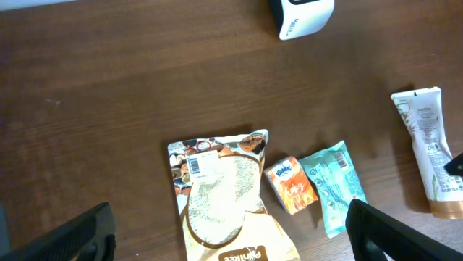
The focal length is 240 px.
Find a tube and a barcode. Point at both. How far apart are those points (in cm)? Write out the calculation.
Tube: pixel (418, 102), depth: about 39.7 cm
Barcode: pixel (338, 155), depth: about 36.2 cm
Gap across the image: about 17.7 cm
Depth gap = 39.7 - 36.2 = 3.5 cm
Distance = sqrt(gap across the image^2 + depth gap^2) = sqrt(17.7^2 + 3.5^2) = 18.0 cm
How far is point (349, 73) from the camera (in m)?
0.422
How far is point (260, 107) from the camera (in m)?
0.394
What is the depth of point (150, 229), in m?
0.345
